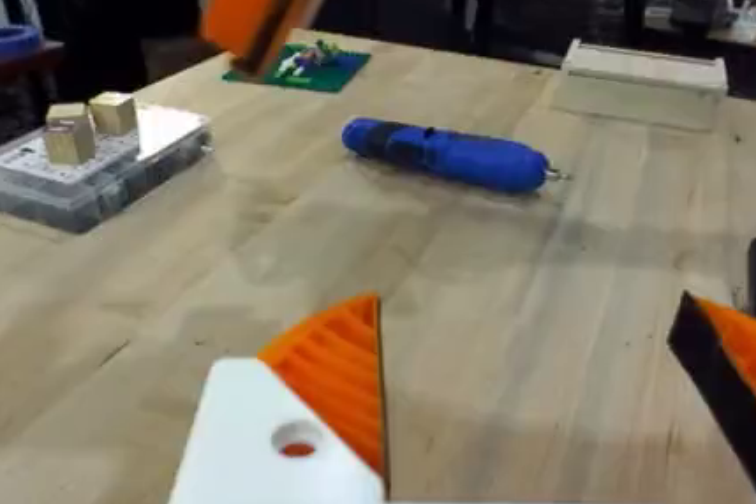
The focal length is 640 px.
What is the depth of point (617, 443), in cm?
36.3
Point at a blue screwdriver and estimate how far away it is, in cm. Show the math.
Position in the image: (448, 152)
Edges: (343, 134), (548, 175)
Size in pixels = √((548 - 343)² + (175 - 134)²) = 209 px
Real size ≈ 20.7 cm
Depth = focal length · real size / size in pixels = 640 · 20.7 / 209 = 63.4 cm
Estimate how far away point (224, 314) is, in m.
0.444
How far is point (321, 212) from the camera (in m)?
0.564
